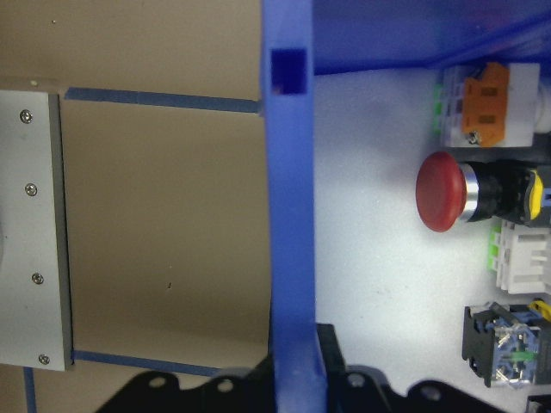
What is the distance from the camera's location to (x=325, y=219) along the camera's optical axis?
317 millimetres

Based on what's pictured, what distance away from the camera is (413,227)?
313 mm

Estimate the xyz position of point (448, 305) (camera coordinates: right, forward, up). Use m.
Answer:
(0.138, 0.324, -0.081)

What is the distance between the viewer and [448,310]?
1.064 feet

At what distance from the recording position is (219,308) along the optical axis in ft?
1.150

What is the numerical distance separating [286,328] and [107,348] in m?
0.324

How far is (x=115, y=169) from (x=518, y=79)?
0.306m

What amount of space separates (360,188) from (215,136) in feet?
0.401

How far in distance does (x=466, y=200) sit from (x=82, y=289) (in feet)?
1.064

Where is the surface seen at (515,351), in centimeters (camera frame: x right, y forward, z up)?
(17.1, 28.7, -10.6)

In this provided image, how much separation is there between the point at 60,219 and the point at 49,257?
0.113 ft

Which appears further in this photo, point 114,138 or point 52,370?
point 52,370

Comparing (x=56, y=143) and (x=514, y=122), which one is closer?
(x=514, y=122)

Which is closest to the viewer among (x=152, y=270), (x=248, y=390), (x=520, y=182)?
(x=248, y=390)

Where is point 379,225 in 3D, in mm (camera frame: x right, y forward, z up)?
(79, 315, -16)

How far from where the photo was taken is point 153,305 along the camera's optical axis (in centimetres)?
35.6

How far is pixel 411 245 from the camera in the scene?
0.316 metres

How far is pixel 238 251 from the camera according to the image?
0.339 metres

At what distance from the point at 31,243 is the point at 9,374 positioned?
0.143m

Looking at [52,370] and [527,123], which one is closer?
[527,123]

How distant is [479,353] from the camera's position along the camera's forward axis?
0.996 ft

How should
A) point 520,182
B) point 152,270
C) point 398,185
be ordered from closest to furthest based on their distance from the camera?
1. point 520,182
2. point 398,185
3. point 152,270

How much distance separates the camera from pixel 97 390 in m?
0.378
